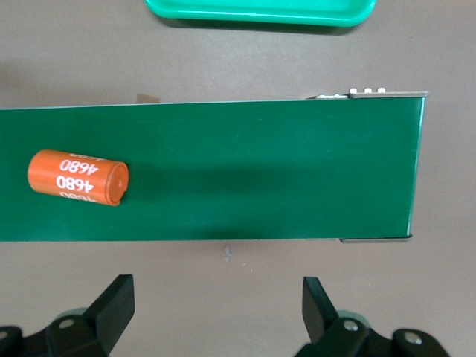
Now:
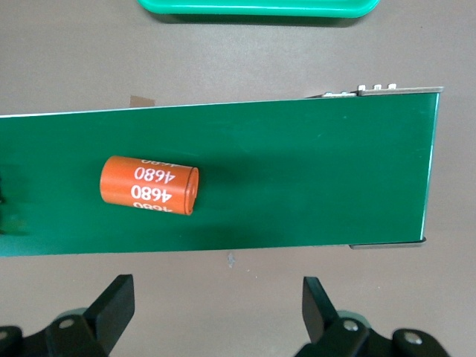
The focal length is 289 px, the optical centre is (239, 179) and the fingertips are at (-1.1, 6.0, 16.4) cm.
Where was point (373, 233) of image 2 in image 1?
[362, 227]
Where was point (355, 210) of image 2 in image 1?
[344, 206]
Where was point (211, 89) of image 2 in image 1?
[213, 90]
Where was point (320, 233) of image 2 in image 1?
[312, 226]
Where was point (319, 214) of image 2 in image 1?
[310, 208]
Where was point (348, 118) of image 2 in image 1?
[339, 119]
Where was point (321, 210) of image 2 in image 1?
[312, 205]
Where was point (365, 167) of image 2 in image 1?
[354, 166]
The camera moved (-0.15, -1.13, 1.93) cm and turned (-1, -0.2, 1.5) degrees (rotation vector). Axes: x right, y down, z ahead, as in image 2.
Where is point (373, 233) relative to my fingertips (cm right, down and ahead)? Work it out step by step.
Match in image 1: (362, 227)
Lens distortion: small
With the camera's turn undone = (362, 227) rotated by (1, 0.2, -1.5) degrees = (364, 219)
Disparity in y = 219 - 233 = -14 px
Pixels from centre = 219 - 179 = 40 px
Depth = (focal length * move down - pixels from centre * move ahead) / disparity = (289 * (-1.13) - 40 * 1.93) / (-14) = (-326.57 - 77.2) / (-14) = -403.77 / (-14) = 28.8 cm
Right of the camera = (x - centre x) * depth / focal length = (373 - 239) * 28.8 / 289 = 13.4 cm
Down from the camera = (y - centre y) * depth / focal length = (233 - 179) * 28.8 / 289 = 5.4 cm
From the fingertips = (right, down, depth) - fingertips = (13.4, 5.4, 28.8) - (-1.1, 6.0, 16.4) = (14.5, -0.6, 12.4) cm
Between the fingers? no
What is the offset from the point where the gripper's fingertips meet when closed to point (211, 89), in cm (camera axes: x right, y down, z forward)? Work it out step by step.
Match in image 1: (213, 90)
Lens distortion: small
With the camera's turn undone = (213, 90) rotated by (1, 0.2, -1.5) degrees = (211, 85)
Disparity in y = 85 - 89 = -4 px, too small to triangulate
Estimated depth: about 33.3 cm
Right of the camera = (x - centre x) * depth / focal length = (211 - 239) * 33.3 / 289 = -3.2 cm
Down from the camera = (y - centre y) * depth / focal length = (89 - 179) * 33.3 / 289 = -10.4 cm
From the fingertips = (right, down, depth) - fingertips = (-3.2, -10.4, 33.3) - (-1.1, 6.0, 16.4) = (-2.1, -16.4, 16.9) cm
Between the fingers? no
